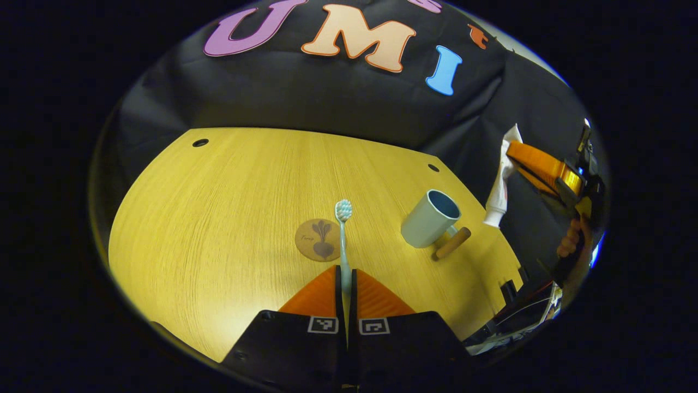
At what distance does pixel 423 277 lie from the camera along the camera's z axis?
0.255 metres

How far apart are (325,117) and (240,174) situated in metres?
0.388

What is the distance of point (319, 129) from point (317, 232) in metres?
0.474

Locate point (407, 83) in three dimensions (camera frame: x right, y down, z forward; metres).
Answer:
(0.213, -0.490, 0.477)

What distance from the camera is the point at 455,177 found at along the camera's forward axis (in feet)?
2.255

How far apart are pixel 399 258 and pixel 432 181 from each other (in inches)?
16.07

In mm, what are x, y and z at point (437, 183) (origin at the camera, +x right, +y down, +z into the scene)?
(319, -74, 574)

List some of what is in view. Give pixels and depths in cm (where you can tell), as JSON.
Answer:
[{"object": "cup", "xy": [431, 218], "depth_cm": 25.7}, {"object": "round coaster", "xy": [318, 240], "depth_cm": 25.9}, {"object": "toothbrush", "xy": [343, 234]}, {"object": "desktop", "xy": [218, 218], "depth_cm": 22.6}, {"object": "toothpaste", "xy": [499, 191]}]

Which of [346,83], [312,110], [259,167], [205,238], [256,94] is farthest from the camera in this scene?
[312,110]

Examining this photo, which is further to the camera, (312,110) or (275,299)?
(312,110)

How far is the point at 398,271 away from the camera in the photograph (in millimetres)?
255

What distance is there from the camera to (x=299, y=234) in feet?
0.846

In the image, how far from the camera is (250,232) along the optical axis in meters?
0.232

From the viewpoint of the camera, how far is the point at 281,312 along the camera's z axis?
2.69 inches

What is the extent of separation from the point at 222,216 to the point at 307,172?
224mm

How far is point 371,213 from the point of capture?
35.1 centimetres

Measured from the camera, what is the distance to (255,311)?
5.77 inches
